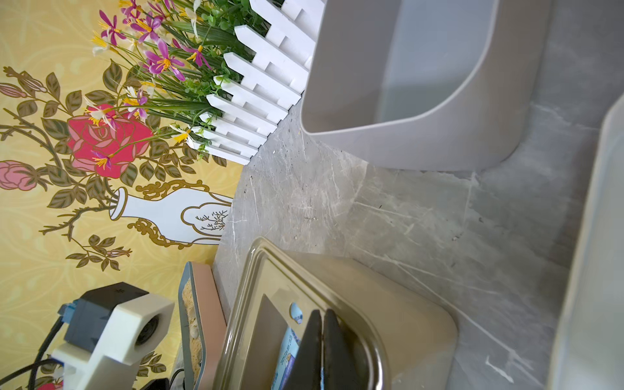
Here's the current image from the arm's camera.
* **distance from fingertips to the grey bin at <440, 56> (cm):** 21
